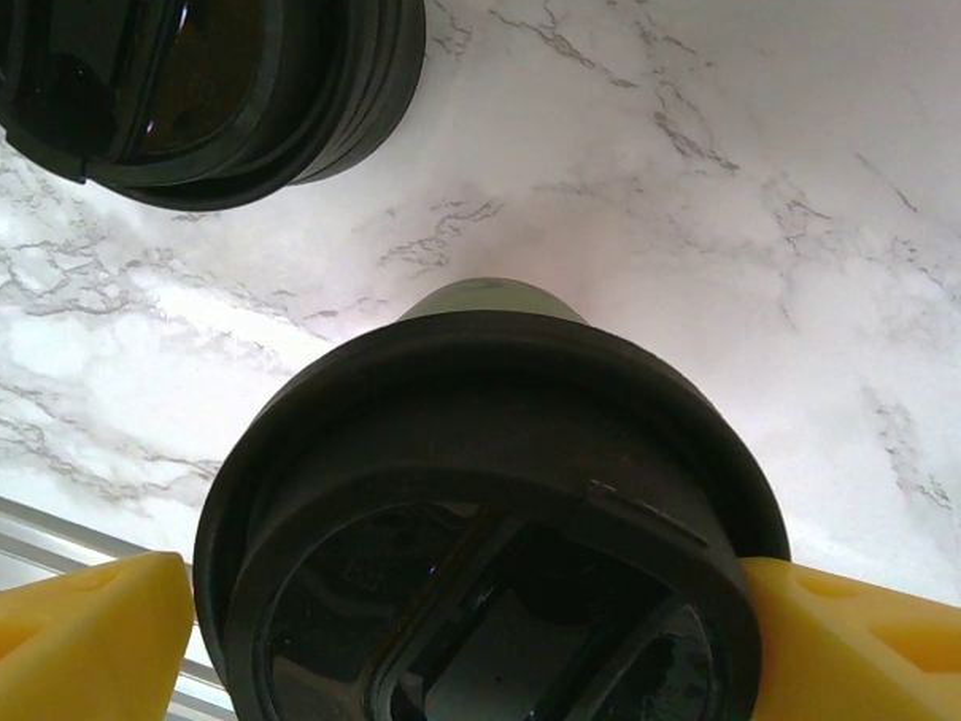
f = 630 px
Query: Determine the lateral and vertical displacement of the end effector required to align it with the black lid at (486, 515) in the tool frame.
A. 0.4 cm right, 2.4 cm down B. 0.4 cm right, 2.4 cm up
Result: B
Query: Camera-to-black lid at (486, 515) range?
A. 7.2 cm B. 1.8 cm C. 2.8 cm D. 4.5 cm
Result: A
